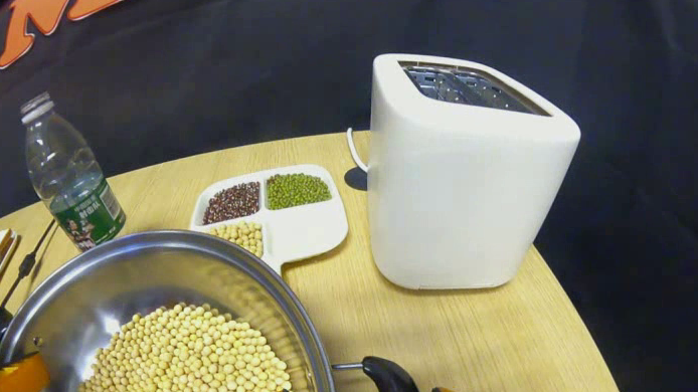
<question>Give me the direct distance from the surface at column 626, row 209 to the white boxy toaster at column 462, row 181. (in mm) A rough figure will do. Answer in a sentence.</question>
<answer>The distance is about 497 millimeters.</answer>
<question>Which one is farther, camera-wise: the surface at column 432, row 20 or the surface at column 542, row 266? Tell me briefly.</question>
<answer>The surface at column 432, row 20, by depth.</answer>
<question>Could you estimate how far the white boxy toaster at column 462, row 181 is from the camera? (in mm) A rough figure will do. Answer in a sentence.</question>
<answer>I'd say 173 millimeters.</answer>
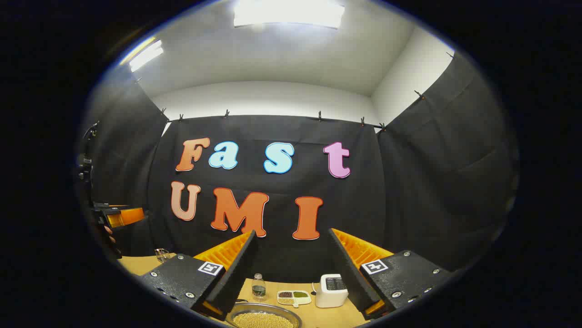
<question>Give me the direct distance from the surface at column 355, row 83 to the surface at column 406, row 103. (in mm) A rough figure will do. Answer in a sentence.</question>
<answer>The distance is about 1111 millimeters.</answer>
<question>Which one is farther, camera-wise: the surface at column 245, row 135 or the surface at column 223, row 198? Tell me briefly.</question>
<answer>The surface at column 245, row 135, by depth.</answer>
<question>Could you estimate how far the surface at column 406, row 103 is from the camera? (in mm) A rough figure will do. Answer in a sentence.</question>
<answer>I'd say 1246 millimeters.</answer>
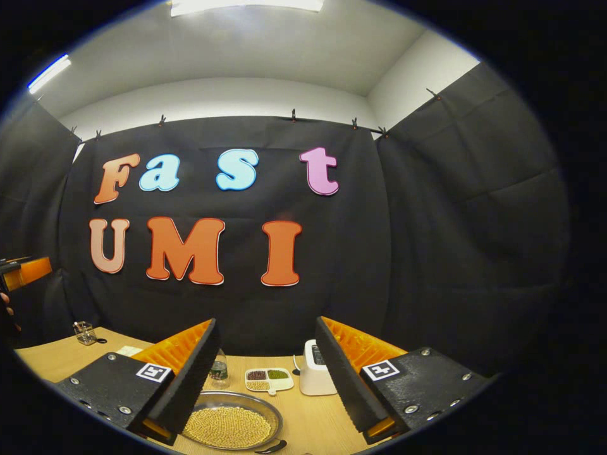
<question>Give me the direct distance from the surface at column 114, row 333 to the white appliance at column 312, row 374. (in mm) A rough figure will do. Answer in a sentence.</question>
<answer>The distance is about 929 millimeters.</answer>
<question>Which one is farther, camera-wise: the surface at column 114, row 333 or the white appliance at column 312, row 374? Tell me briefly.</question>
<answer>The surface at column 114, row 333, by depth.</answer>
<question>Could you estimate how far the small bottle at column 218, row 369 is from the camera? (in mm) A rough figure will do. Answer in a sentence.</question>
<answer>I'd say 393 millimeters.</answer>
